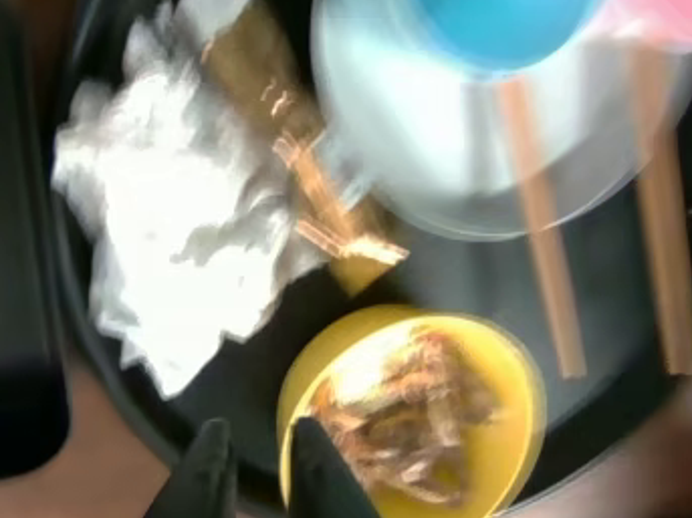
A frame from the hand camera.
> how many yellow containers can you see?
there is one yellow container.
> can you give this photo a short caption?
a blurry close-up of a black tray holding used dishes and crumpled white paper.
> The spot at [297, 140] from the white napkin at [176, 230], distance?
5.8 centimetres
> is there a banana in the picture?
no, there isn't
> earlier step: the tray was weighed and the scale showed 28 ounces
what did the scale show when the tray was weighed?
the scale showed 28 ounces.
